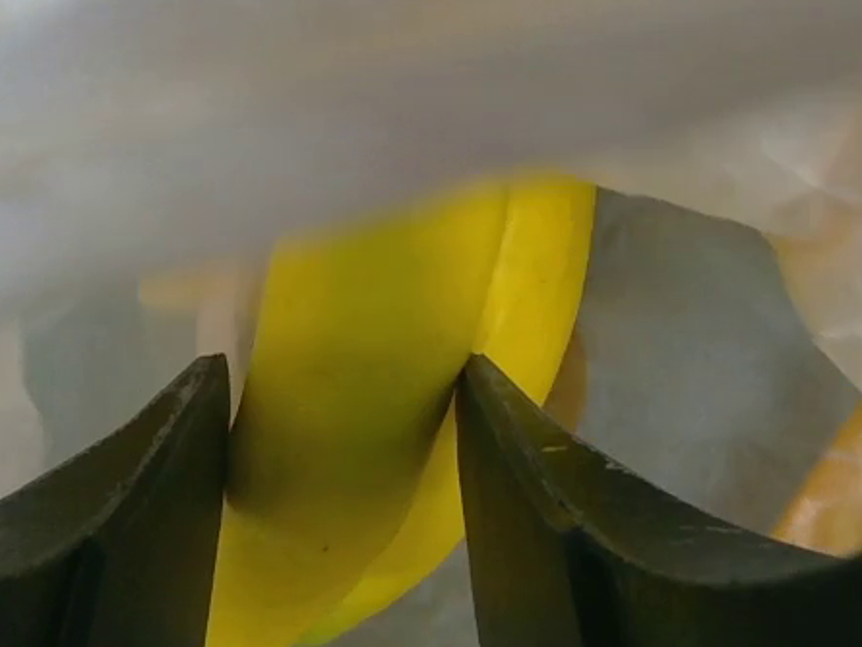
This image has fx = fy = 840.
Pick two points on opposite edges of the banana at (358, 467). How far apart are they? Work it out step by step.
Real size ≈ 8.3 cm
Endpoints: (292, 645), (459, 195)
Size in pixels = √((459 - 292)² + (645 - 195)²) = 480 px
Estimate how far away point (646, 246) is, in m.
0.172
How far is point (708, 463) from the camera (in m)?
0.167
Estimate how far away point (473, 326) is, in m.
0.137
